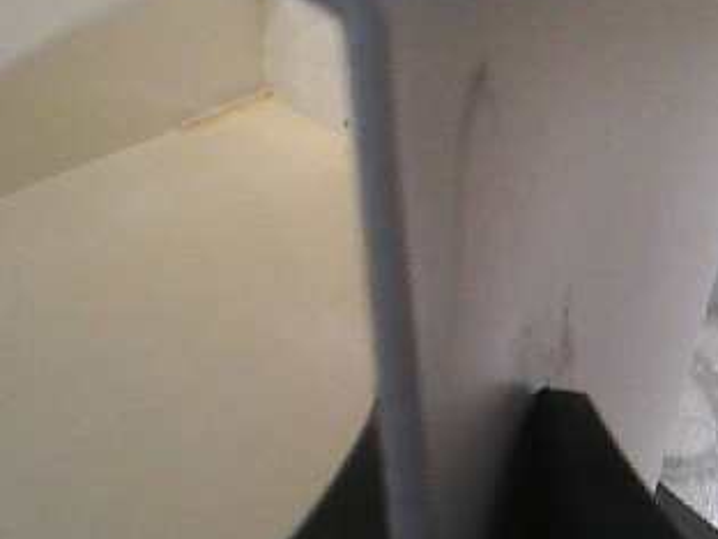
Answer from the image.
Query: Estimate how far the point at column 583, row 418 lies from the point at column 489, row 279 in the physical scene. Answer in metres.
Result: 0.020 metres.
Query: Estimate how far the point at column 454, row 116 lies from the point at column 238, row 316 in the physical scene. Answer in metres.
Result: 0.285 metres.
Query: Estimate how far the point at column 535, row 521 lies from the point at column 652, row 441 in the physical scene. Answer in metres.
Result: 0.135 metres.
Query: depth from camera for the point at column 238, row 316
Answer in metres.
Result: 0.363 metres.
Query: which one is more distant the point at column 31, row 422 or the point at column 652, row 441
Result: The point at column 31, row 422.
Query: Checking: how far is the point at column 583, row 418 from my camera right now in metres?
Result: 0.107 metres.
